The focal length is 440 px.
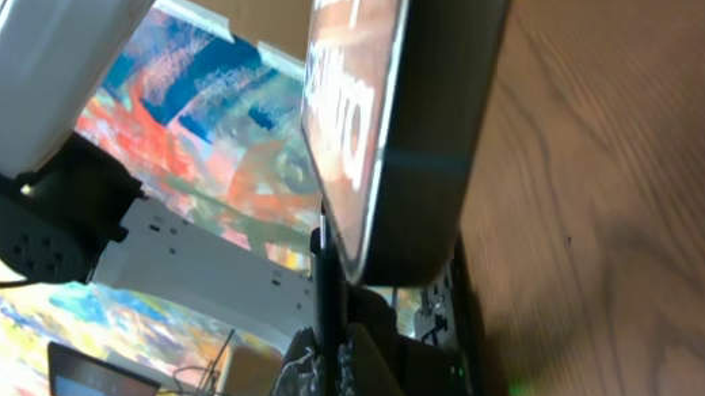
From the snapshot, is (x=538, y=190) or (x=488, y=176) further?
(x=488, y=176)

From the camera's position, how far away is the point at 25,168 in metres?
0.260

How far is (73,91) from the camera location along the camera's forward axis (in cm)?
24.5

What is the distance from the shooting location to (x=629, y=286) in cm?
34.3

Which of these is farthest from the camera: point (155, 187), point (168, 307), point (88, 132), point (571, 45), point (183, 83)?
point (168, 307)

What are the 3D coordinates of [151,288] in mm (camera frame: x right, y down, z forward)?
(-148, 66, 312)

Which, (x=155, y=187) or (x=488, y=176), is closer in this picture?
(x=488, y=176)

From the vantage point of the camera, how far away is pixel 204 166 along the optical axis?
1.009m

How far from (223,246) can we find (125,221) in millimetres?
75

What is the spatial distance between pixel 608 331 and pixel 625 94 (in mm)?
220

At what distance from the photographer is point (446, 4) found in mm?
34

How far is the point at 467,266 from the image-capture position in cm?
53.1

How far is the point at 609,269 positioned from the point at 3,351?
2.116m

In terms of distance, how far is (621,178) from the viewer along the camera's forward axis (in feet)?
1.275

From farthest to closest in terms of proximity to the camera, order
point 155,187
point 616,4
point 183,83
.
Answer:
1. point 155,187
2. point 183,83
3. point 616,4

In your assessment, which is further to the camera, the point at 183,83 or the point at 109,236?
the point at 183,83

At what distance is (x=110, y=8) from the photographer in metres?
0.218

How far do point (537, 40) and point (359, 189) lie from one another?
0.637 metres

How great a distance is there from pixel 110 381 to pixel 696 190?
1.562 meters

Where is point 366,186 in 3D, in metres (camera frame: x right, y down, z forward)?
(0.001, -0.001, 0.039)

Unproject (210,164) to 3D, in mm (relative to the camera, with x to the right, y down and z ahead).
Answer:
(-331, -78, 1005)

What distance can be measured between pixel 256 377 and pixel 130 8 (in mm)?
1351

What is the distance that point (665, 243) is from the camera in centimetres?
33.3
